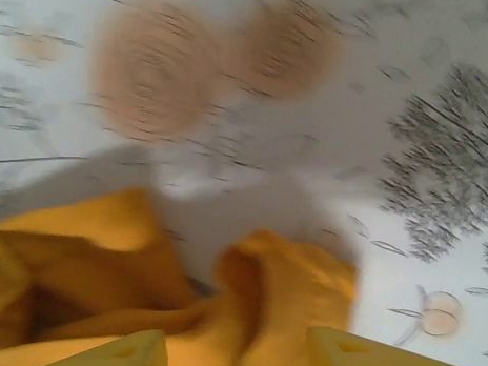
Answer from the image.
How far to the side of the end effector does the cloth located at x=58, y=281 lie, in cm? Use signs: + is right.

-5.7

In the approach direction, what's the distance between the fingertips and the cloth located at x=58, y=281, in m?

0.038

